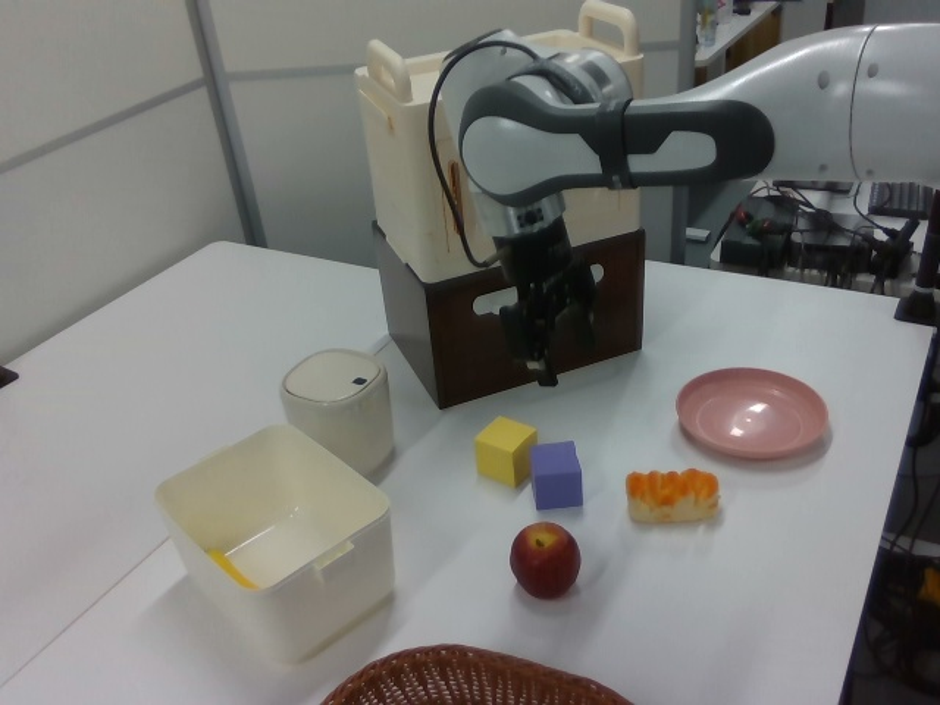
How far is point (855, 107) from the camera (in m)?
0.61
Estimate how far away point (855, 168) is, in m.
0.64
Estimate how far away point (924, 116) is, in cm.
58.7
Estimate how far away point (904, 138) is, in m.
0.60
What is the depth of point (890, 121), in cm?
59.9
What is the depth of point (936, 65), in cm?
58.2
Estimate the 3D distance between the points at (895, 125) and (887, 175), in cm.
4.5
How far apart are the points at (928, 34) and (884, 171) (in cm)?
9.1
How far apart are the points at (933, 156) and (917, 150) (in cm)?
1.1
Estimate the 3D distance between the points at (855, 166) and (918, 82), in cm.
7.0
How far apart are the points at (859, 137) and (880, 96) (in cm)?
3.0
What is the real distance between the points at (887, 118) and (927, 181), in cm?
6.9
